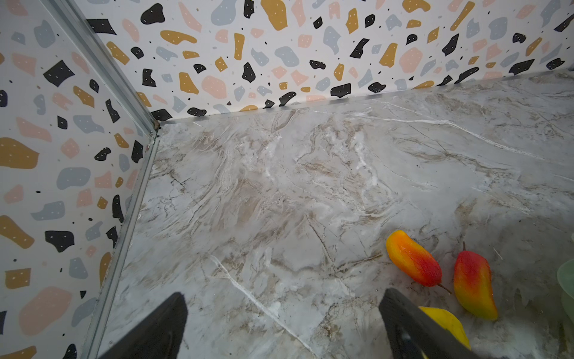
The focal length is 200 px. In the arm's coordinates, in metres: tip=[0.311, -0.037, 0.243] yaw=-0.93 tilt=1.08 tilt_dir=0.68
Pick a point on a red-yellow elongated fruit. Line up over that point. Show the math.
Red-yellow elongated fruit: at (409, 256)
Going straight down, the gripper lands at: (292, 328)
Error right in the image ≈ 0.171 m
Error up in the image ≈ 0.077 m
Image right, in the arm's axes = (cos(yaw), sin(yaw)) = (cos(-0.93), sin(-0.93)) = (0.598, -0.802)
Image up, in the arm's axes = (-sin(yaw), cos(yaw)) = (0.802, 0.598)
Move = error right × image right + error up × image up = 0.171 × (0.598, -0.802) + 0.077 × (0.802, 0.598) = (0.164, -0.091) m
New position = tip + move = (0.311, -0.037) + (0.164, -0.091) = (0.475, -0.128) m
Length of the move = √(0.164² + (-0.091)²) = 0.188 m
Lined up before the move (within 0.02 m)? 0.188 ≥ 0.02, so no
